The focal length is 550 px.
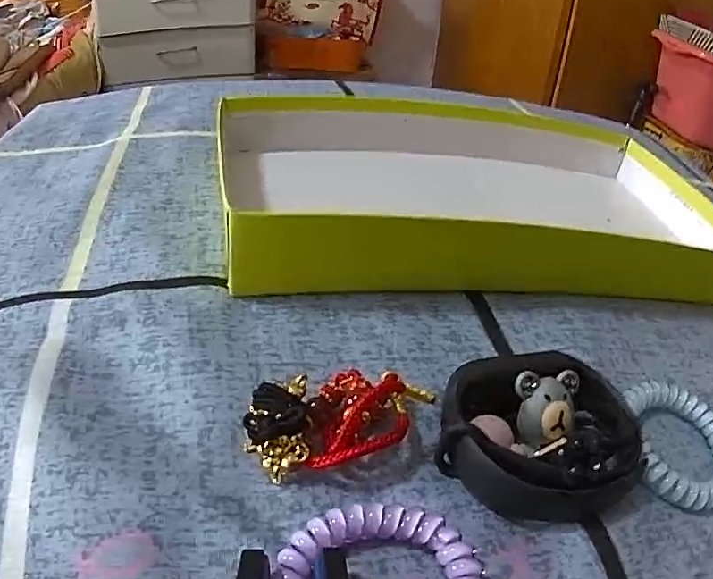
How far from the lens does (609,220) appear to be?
297 millimetres

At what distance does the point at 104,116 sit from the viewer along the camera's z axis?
0.352 metres

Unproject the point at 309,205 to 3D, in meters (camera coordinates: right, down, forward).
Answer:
(-0.021, -0.039, 0.254)

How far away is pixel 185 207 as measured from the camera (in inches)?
9.68

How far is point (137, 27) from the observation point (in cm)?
115.2

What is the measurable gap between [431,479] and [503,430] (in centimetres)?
2.4

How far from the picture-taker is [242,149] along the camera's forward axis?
0.998 feet

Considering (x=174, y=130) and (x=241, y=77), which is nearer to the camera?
(x=174, y=130)

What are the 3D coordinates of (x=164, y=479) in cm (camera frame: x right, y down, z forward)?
(-5.0, 4.8, 13.0)

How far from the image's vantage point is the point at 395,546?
12.4 centimetres

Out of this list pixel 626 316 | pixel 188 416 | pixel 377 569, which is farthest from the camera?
pixel 626 316

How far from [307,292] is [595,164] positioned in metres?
0.262

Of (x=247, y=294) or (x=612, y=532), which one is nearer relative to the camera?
(x=612, y=532)

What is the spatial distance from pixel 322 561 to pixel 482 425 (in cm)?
6.0

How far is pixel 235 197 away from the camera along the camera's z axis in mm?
254

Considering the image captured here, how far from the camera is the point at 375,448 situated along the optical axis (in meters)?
0.134

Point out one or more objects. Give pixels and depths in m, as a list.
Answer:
- black pouch (543, 448): 0.144 m

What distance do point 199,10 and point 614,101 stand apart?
0.950 m
